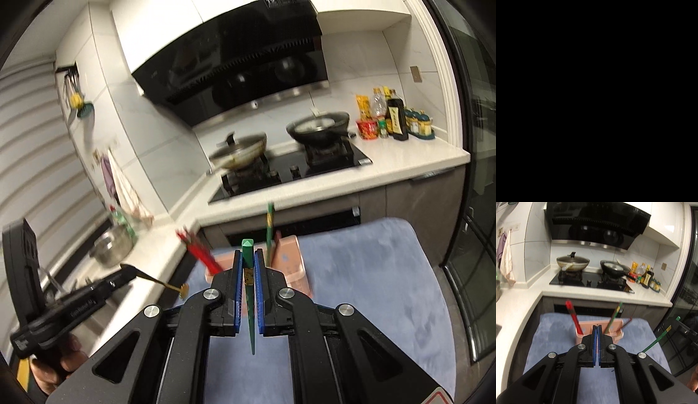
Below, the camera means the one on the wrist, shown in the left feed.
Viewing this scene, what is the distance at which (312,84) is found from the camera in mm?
860

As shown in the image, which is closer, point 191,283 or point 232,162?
point 191,283

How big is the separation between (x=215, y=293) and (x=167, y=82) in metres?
1.021

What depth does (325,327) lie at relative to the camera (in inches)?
2.49

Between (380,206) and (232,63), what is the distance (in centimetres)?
90.6

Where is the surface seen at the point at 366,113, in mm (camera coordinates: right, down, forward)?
(693, -565, 887)

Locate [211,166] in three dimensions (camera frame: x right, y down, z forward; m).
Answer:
(-0.269, -0.309, 1.345)

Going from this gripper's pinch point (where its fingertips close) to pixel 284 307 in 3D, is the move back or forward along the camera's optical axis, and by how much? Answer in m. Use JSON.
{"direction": "back", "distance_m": 0.057}

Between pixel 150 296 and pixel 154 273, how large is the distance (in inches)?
4.03

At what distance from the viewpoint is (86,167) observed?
0.829 m

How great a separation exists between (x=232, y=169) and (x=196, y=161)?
1.244 ft

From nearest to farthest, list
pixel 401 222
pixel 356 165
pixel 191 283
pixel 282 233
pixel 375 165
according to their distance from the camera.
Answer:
1. pixel 401 222
2. pixel 191 283
3. pixel 375 165
4. pixel 356 165
5. pixel 282 233

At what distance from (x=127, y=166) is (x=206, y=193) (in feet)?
1.502

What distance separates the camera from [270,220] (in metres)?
0.344

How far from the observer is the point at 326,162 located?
2.619ft

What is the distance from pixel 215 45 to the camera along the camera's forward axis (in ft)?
1.971

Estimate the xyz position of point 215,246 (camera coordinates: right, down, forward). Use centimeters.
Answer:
(-16.7, 18.3, 92.1)

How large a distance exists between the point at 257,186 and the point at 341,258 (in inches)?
20.26

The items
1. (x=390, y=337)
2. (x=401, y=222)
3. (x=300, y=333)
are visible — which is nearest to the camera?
(x=300, y=333)

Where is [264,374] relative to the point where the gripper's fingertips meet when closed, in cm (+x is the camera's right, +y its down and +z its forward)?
(2.8, 28.0, 13.7)

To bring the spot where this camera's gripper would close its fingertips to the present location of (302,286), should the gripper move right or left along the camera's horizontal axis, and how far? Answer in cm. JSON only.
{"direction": "right", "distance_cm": 10.5}

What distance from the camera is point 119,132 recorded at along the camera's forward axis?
2.216ft

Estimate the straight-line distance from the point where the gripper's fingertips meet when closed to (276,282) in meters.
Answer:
0.042

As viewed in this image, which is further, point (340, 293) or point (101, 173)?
point (101, 173)

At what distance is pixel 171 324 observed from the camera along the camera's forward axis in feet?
0.213

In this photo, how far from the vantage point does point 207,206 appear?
89.9 cm

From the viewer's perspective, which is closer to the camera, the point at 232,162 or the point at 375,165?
the point at 375,165
